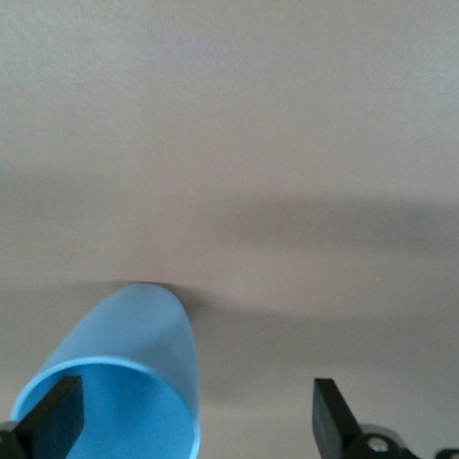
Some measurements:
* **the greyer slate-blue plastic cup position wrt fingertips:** Left: 29 mm, up: 16 mm, forward: 1 mm.
